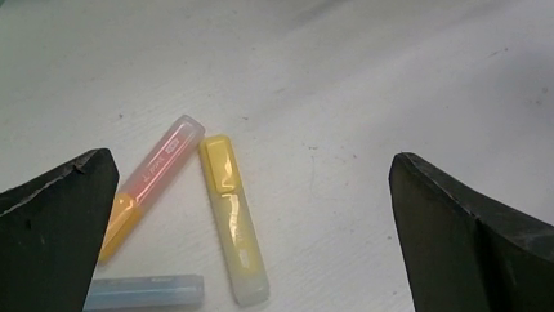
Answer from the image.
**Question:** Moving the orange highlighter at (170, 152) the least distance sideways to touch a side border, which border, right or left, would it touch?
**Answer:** left

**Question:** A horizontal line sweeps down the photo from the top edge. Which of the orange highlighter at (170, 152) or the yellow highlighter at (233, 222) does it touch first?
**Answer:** the orange highlighter

